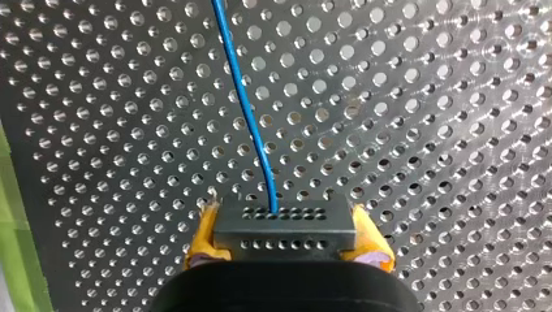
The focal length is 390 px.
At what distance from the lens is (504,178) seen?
27.2 cm

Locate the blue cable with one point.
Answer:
(251, 117)

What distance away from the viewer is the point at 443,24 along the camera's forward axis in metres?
0.245

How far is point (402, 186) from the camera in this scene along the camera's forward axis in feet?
0.925

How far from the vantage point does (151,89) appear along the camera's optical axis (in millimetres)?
286

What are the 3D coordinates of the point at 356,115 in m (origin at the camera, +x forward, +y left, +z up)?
(0.272, -0.054, 0.036)

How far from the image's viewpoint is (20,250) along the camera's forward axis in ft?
1.153

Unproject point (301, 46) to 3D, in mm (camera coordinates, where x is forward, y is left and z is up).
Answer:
(264, -16, 81)

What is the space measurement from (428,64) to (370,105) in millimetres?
44

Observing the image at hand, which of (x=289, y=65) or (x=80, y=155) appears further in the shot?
(x=80, y=155)

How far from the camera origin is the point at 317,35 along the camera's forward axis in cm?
25.8

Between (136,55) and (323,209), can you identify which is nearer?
(323,209)

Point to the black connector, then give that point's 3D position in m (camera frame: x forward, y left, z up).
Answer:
(284, 242), at (0.122, -0.002, -0.024)

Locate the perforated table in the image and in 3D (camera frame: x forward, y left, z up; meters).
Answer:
(422, 130), at (0.268, -0.099, 0.025)

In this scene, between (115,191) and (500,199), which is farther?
(115,191)

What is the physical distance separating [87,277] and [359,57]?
29.6cm

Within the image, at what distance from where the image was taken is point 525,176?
268 mm

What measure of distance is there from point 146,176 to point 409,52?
8.35 inches

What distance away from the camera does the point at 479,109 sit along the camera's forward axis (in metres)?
0.258

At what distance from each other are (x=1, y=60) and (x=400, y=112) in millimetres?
295
